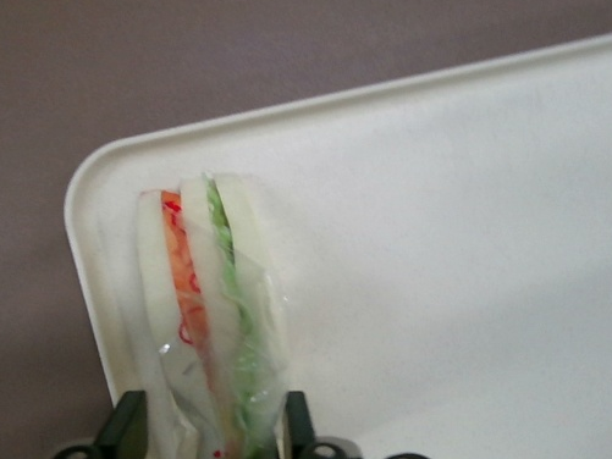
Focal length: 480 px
Hey, which is nearer the camera, point (182, 341) or point (485, 90)? point (182, 341)
Hey, which is nearer the camera, point (221, 357) or point (489, 181)? point (221, 357)
Between point (489, 181) and point (485, 90), what's the distance in cm? 4.4
Compute the depth of point (412, 407) in camera coordinates. Answer in cm. 23.9
what depth is point (462, 458) at
Answer in cm. 24.3
So is point (93, 403) further from the camera than 10 centimetres, would you say? Yes.
